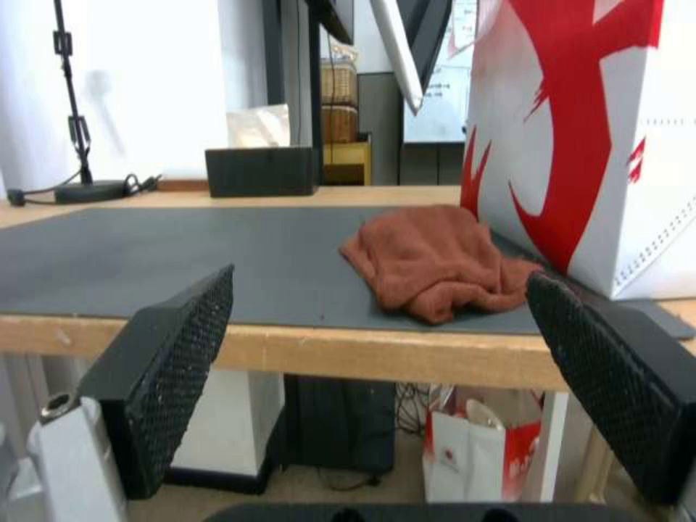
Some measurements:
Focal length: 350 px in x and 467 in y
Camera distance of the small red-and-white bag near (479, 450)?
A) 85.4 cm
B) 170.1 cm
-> A
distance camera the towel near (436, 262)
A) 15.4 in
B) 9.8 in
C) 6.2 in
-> B
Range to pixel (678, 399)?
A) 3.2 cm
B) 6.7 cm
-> B
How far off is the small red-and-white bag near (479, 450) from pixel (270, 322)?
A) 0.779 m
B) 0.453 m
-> A
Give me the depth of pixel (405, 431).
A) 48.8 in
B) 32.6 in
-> A
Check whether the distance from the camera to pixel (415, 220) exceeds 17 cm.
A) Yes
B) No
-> A
